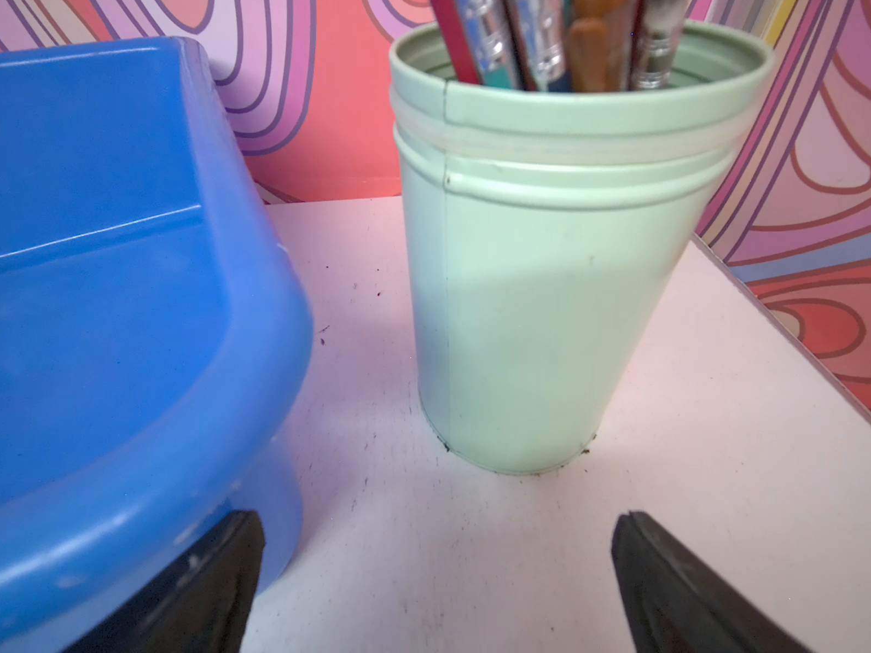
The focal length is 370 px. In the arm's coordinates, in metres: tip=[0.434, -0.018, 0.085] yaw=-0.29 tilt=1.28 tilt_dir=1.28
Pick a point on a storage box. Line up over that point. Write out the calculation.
Storage box: pixel (106, 281)
Where the gripper would land: (445, 607)
Offset right in the image ≈ -0.268 m
Offset up in the image ≈ 0.195 m
Image right, in the arm's axes = (cos(yaw), sin(yaw)) = (cos(-0.29), sin(-0.29)) = (0.958, -0.286)
Image up, in the arm's axes = (-sin(yaw), cos(yaw)) = (0.286, 0.958)
Move = offset right × image right + offset up × image up = -0.268 × (0.958, -0.286) + 0.195 × (0.286, 0.958) = (-0.201, 0.263) m
New position = tip + move = (0.434, -0.018) + (-0.201, 0.263) = (0.233, 0.245) m
Length of the move = √((-0.201)² + 0.263²) = 0.331 m
Already lined up (within 0.02 m)? 0.331 ≥ 0.02, so no
